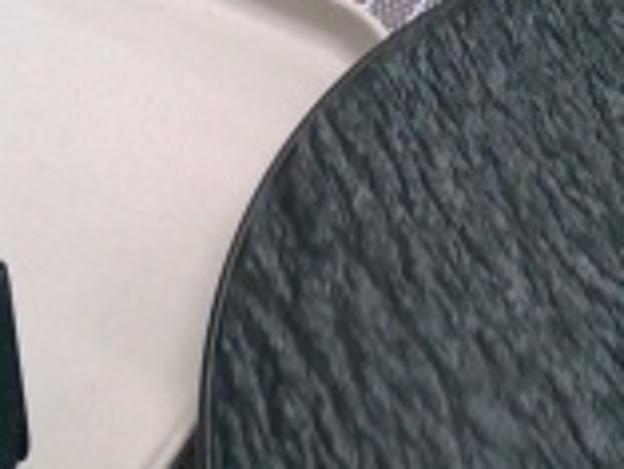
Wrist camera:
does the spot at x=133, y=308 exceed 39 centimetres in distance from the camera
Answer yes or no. no
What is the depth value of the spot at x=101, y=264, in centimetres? 20.3 centimetres
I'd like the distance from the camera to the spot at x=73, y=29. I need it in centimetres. 23.7 centimetres
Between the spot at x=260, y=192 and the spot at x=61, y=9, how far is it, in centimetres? 10.1 centimetres
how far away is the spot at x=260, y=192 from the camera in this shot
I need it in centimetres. 17.7 centimetres
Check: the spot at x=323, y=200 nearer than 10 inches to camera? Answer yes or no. yes
